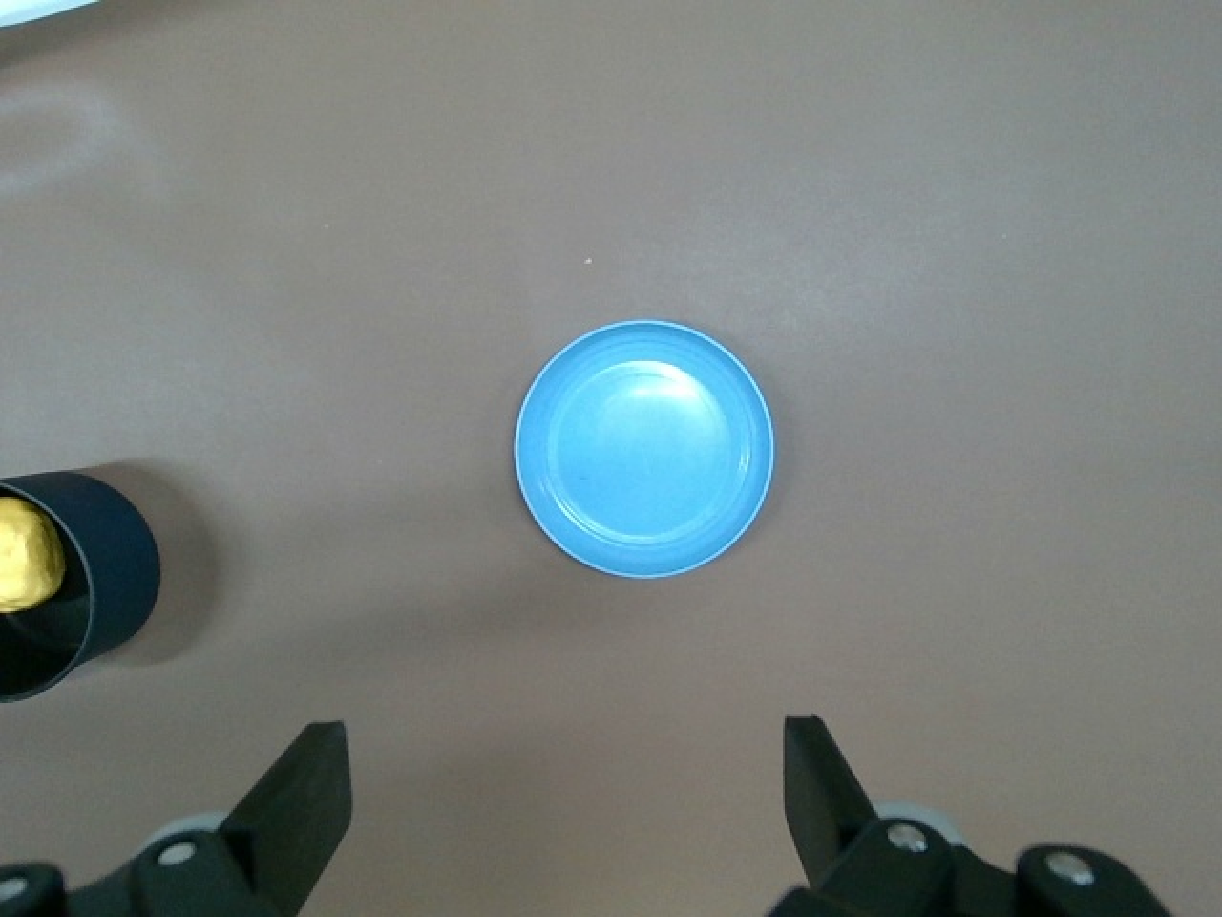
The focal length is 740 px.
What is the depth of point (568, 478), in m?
0.579
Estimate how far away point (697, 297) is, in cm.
56.7
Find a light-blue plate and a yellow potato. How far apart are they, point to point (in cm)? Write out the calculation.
Light-blue plate: pixel (642, 444), depth ≈ 57.4 cm
Yellow potato: pixel (31, 553), depth ≈ 57.2 cm
Difference in the image plane ≈ 48.5 cm
Depth difference = 57.4 - 57.2 = 0.2 cm
Straight-line distance = √(difference in the image plane² + depth difference²) = √(48.5² + 0.2²) = 48.5 cm
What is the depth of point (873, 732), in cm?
59.8
